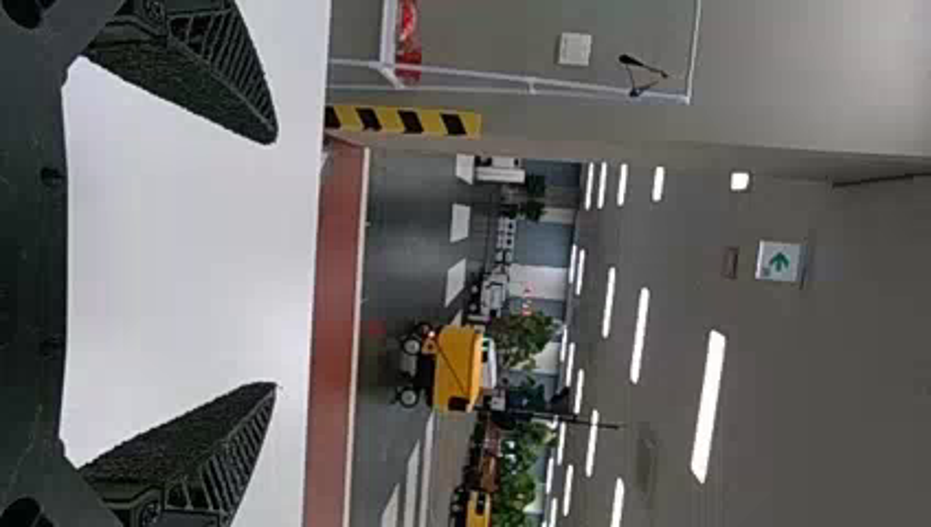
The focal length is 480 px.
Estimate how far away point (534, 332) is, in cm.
946.7
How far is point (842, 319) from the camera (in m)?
2.411
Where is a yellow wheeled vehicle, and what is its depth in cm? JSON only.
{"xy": [446, 348], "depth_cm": 439.4}
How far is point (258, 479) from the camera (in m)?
0.445
